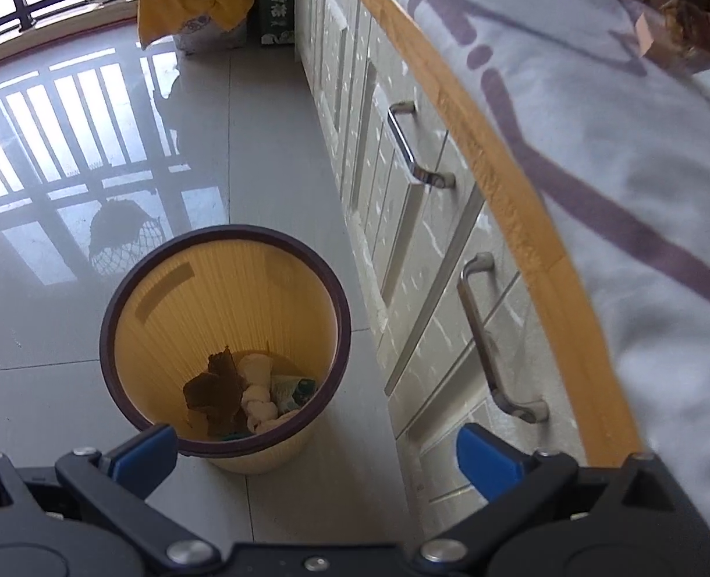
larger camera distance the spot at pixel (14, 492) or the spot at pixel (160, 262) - the spot at pixel (160, 262)
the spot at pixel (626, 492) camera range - 6.7 centimeters
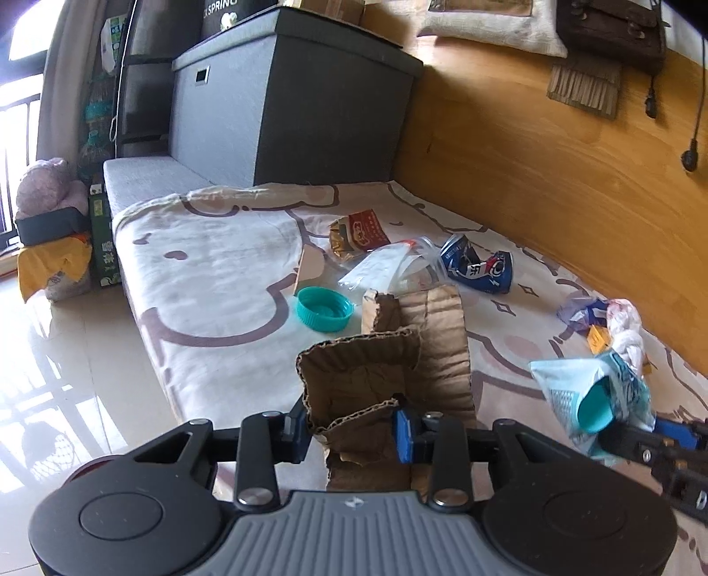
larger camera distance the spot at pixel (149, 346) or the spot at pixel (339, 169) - the spot at pixel (339, 169)
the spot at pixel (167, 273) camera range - 29.5 centimeters
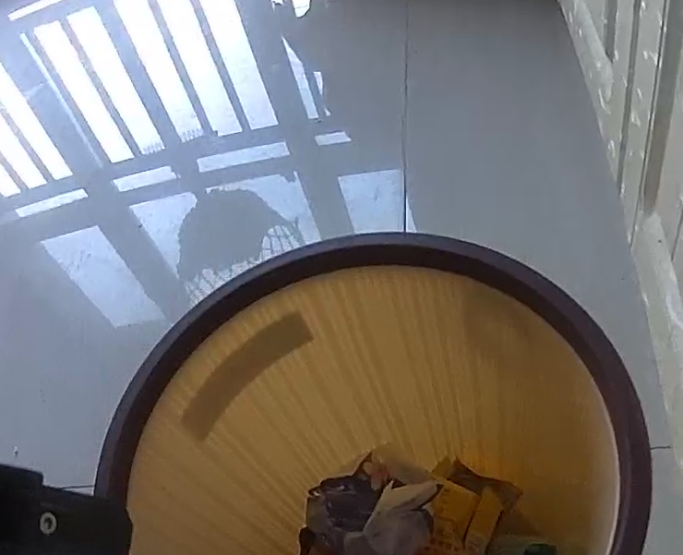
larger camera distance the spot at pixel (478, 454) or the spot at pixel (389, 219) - the spot at pixel (389, 219)
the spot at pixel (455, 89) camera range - 85.4 centimeters
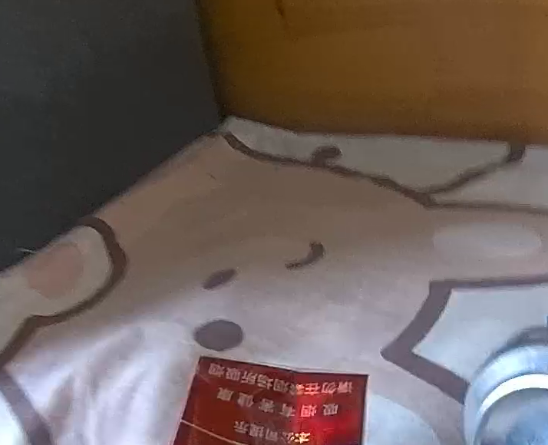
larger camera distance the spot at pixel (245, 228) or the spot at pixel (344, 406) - the spot at pixel (245, 228)
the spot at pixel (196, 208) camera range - 42.6 centimeters
